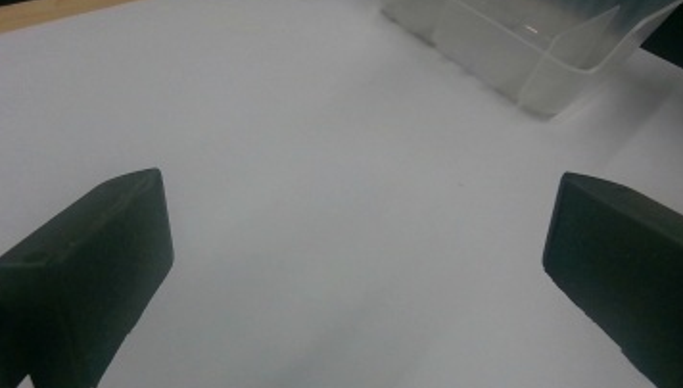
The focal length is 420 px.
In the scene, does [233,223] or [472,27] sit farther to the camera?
[472,27]

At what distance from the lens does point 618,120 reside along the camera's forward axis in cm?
39.4

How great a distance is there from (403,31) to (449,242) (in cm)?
25.4

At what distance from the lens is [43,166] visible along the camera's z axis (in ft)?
0.807

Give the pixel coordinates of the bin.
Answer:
(538, 37)

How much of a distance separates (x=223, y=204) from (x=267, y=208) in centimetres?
2.7

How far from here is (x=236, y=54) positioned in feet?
1.163

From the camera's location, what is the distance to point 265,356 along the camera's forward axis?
20.0cm

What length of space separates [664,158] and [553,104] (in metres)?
0.112

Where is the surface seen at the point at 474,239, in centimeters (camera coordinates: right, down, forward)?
(8.6, 2.9, 27.1)

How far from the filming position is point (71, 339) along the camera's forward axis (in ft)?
0.193

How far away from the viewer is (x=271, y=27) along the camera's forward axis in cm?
39.0

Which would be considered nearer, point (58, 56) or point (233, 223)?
point (233, 223)

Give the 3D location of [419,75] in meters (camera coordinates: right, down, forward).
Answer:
(0.070, -0.107, 0.382)

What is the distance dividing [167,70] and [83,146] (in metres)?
0.097

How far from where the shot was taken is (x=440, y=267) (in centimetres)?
25.2

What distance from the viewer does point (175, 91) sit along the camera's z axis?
31.1 centimetres

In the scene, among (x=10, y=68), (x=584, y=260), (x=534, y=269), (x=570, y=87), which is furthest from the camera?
(x=570, y=87)
